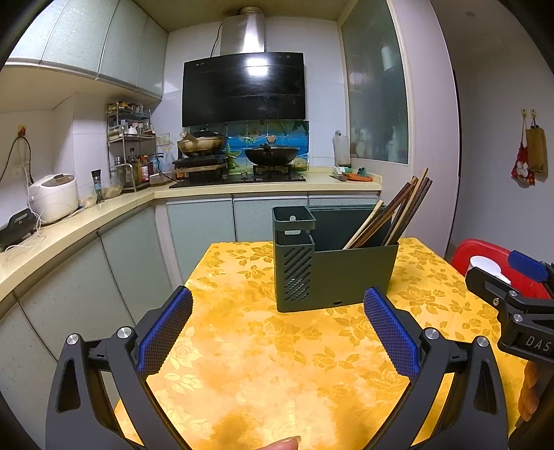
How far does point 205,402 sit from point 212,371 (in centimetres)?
5.0

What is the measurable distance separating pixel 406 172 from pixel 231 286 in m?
0.809

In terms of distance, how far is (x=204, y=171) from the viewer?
3.698ft

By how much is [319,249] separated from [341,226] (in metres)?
0.054

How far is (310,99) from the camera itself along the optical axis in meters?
1.332

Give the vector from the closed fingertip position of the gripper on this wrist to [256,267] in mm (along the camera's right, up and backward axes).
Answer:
(-46, -51, -362)

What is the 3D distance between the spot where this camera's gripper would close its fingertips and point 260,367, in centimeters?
18.2

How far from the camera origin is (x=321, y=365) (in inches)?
9.36

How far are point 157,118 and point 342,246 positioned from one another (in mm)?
1678

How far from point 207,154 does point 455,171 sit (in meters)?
1.311

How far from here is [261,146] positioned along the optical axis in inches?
40.46

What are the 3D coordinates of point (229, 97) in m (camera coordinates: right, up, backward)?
(-0.314, 0.884, -1.196)

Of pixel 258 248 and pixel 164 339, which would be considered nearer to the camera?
pixel 164 339

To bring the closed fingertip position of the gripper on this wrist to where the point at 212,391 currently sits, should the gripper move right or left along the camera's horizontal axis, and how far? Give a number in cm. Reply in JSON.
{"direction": "left", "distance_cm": 7.8}

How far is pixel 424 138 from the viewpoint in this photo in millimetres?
661

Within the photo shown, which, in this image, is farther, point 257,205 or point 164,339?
point 257,205

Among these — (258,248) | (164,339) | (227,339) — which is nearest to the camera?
(164,339)

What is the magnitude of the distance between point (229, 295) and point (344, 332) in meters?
0.221

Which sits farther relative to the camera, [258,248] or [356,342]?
[258,248]

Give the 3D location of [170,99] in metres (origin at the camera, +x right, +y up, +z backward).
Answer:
(-0.813, 1.007, -1.272)

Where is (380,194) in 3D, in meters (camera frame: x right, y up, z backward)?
(0.544, 0.188, -1.016)

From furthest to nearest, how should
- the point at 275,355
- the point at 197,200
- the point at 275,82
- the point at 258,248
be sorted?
1. the point at 275,82
2. the point at 197,200
3. the point at 258,248
4. the point at 275,355

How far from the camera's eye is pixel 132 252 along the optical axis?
80.1cm

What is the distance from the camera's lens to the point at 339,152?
138.6 centimetres

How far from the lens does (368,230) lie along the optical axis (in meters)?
0.302

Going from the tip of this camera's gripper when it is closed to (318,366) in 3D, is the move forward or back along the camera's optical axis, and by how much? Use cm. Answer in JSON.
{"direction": "forward", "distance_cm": 10.5}

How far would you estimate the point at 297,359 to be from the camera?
0.251m
